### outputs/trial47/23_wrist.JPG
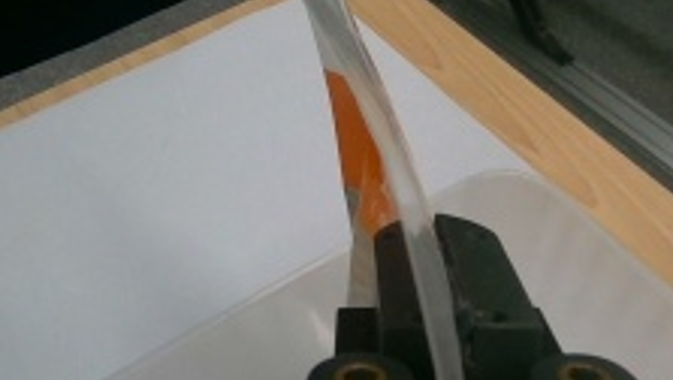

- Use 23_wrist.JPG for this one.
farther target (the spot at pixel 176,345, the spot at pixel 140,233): the spot at pixel 140,233
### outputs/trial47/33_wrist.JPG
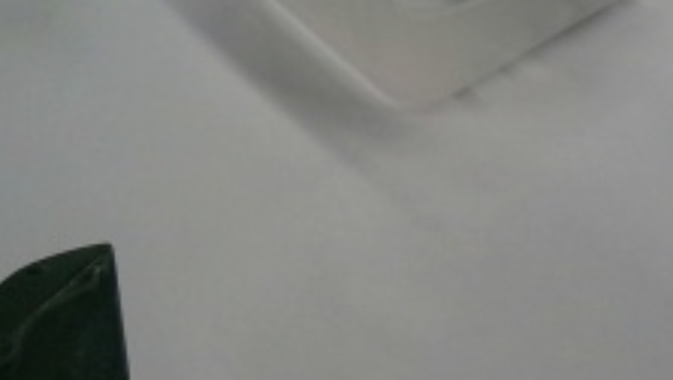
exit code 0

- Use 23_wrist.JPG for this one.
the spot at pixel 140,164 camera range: 383 millimetres
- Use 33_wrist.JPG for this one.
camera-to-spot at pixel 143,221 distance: 239 millimetres
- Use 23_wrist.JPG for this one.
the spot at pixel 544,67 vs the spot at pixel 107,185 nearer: the spot at pixel 107,185
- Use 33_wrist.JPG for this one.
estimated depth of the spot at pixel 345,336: 203 millimetres
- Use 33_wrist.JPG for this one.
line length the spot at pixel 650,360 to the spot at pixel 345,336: 93 millimetres
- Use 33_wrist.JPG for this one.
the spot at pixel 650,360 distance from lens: 189 millimetres
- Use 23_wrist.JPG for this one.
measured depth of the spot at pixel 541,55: 1339 millimetres
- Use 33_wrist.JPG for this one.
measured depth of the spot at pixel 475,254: 218 millimetres
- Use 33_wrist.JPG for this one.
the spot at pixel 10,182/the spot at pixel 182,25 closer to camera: the spot at pixel 10,182
